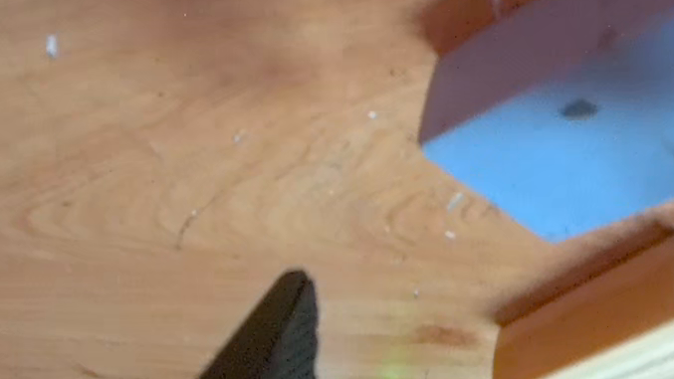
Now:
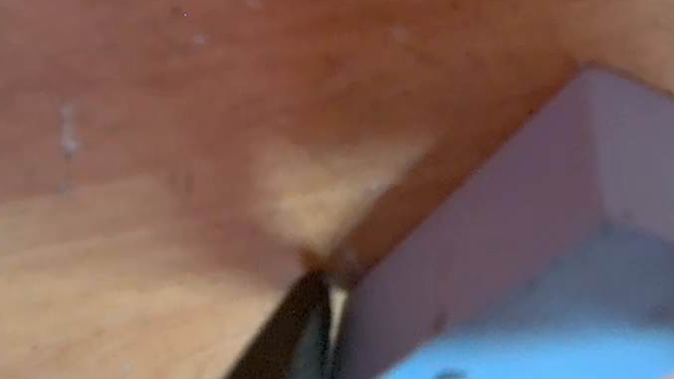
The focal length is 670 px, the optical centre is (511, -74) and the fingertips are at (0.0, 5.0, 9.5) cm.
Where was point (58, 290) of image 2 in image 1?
[202, 16]
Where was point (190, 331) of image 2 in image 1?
[312, 91]
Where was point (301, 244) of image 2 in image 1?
out of view
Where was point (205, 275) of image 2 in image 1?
[348, 9]
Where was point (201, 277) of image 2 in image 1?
[344, 12]
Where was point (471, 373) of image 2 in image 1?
[601, 111]
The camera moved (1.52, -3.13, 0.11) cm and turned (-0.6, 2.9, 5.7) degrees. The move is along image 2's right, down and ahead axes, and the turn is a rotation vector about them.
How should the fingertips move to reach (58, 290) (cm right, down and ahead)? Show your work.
Same point in image 1: (202, 16)
Lens distortion: small
Without the rotation = (202, 16) rotated by (0.6, -2.9, -5.7) degrees = (171, 44)
Disparity in y = 44 − 290 = -246 px
Pixels from centre = 44 − (-74) = 118 px
Depth = (focal length × move down − pixels from centre × move ahead) / disparity = (670 × (-3.13) − 118 × 0.11) / (-246) = (-2097.1 − 12.98) / (-246) = -2110.08 / (-246) = 8.6 cm
Right of the camera ≈ -5.8 cm
Down from the camera ≈ 4.4 cm
Offset = (right, down, depth) − fingertips = (-5.8, 4.4, 8.6) − (0.0, 5.0, 9.5) = (-5.8, -0.6, -0.9) cm
Is that point where the fingertips would close? no
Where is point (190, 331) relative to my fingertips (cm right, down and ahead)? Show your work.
Same point in image 1: (312, 91)
Lens distortion: small
Without the rotation = (312, 91) rotated by (0.6, -2.9, -5.7) degrees = (293, 107)
Disparity in y = 107 − 331 = -224 px
Pixels from centre = 107 − (-74) = 181 px
Depth = (focal length × move down − pixels from centre × move ahead) / disparity = (670 × (-3.13) − 181 × 0.11) / (-224) = (-2097.1 − 19.91) / (-224) = -2117.01 / (-224) = 9.5 cm
Right of the camera ≈ -4.5 cm
Down from the camera ≈ 5.4 cm
Offset = (right, down, depth) − fingertips = (-4.5, 5.4, 9.5) − (0.0, 5.0, 9.5) = (-4.5, 0.4, 0.0) cm
Is that point where the fingertips would close? maybe
